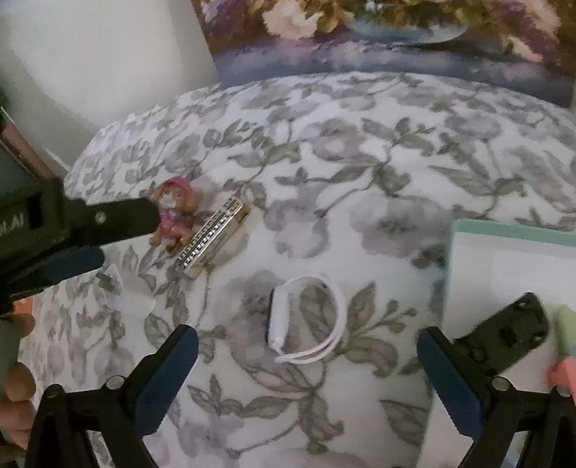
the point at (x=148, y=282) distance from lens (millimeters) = 232
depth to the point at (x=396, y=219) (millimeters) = 189
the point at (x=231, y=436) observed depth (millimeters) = 141
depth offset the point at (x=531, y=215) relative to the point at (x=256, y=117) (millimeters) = -168
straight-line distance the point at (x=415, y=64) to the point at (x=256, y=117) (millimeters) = 236
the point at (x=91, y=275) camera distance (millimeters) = 269
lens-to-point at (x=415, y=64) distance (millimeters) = 282
